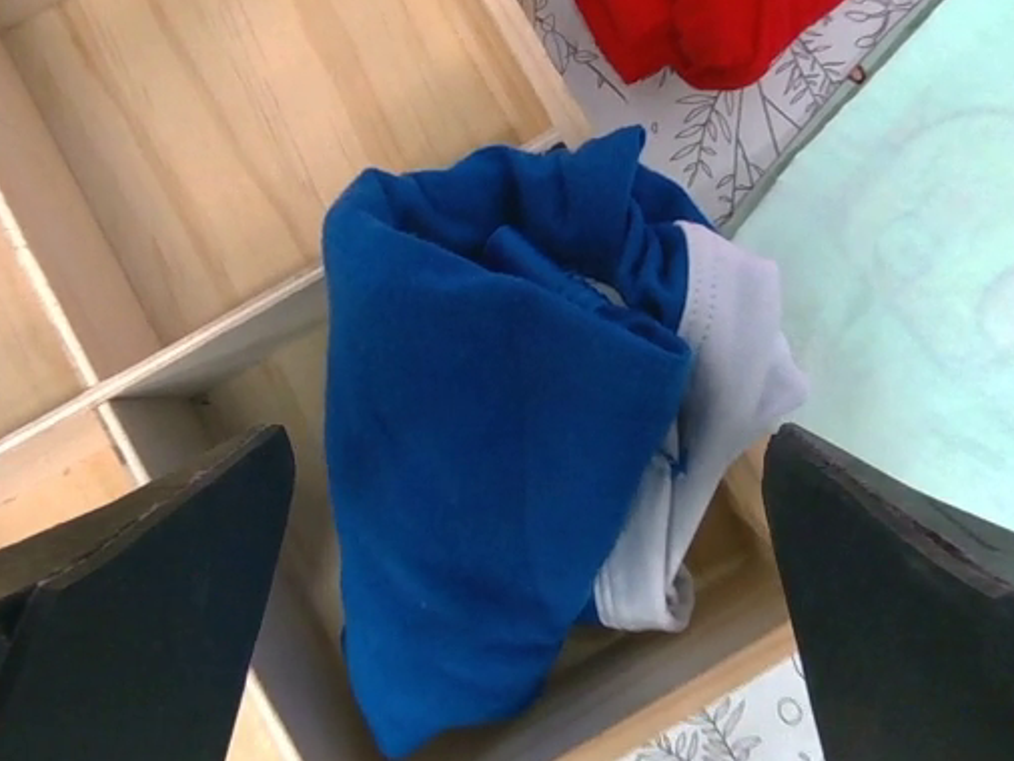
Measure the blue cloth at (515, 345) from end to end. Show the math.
Actual size ≈ 11.7 cm
Endpoints: (512, 149), (523, 708)
Size in the image = √((523 − 512)² + (708 − 149)²) = 559 px
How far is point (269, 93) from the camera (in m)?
0.22
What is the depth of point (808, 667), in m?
0.12
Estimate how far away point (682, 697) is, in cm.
17.1
